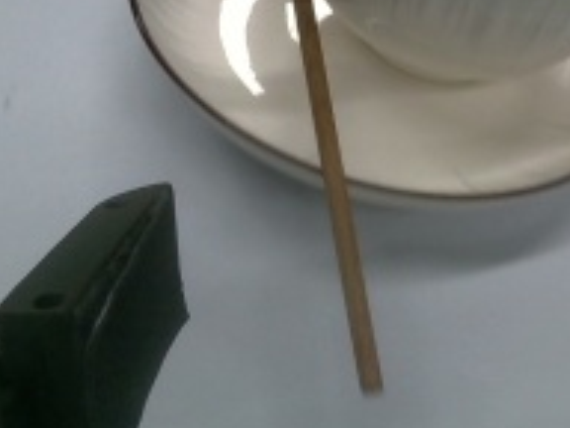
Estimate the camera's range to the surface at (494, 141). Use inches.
8.2
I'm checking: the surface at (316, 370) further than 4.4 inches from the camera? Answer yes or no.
yes
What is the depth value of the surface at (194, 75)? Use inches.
8.1
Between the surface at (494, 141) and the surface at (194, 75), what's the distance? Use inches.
3.9
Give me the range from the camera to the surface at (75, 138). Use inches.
7.9
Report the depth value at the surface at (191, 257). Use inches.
7.2
